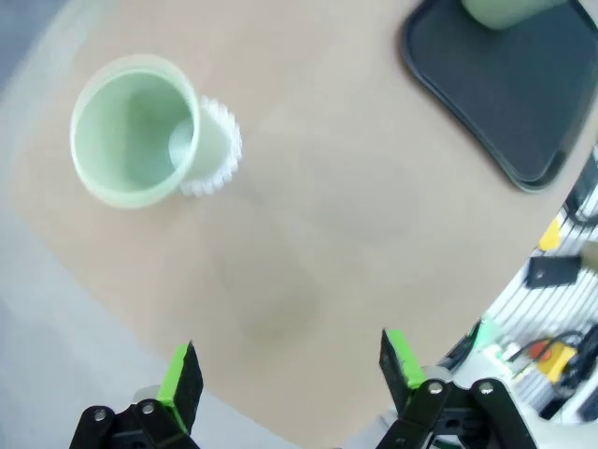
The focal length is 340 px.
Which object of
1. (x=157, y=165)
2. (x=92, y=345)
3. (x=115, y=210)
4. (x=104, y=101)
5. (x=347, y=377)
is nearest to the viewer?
(x=104, y=101)

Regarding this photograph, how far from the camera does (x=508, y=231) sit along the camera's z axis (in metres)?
0.362

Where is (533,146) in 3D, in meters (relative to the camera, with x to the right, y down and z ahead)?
(0.305, -0.109, 0.344)

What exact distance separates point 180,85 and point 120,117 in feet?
0.218

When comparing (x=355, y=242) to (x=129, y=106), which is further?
(x=355, y=242)

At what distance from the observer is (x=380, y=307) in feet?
1.187

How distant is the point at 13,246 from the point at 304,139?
1.176 metres

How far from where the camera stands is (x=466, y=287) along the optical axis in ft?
1.207

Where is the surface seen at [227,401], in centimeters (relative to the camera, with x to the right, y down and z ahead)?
(-7.8, 20.2, 36.6)

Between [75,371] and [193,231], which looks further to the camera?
[75,371]

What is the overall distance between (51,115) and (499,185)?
1.745 feet

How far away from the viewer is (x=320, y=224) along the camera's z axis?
13.52 inches

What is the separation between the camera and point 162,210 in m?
0.330

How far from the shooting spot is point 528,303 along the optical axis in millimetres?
535

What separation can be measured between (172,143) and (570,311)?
813 millimetres

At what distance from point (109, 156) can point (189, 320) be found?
0.205 m

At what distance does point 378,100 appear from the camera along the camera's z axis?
1.079 ft

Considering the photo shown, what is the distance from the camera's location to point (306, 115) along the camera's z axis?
32.6 centimetres

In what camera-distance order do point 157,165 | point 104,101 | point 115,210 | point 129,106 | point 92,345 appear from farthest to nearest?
point 92,345 → point 115,210 → point 157,165 → point 129,106 → point 104,101

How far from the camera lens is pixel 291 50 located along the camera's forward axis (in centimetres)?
31.6

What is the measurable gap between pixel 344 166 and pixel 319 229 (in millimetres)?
69

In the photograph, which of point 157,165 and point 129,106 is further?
point 157,165

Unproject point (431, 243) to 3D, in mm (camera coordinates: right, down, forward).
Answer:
(153, 13, 356)
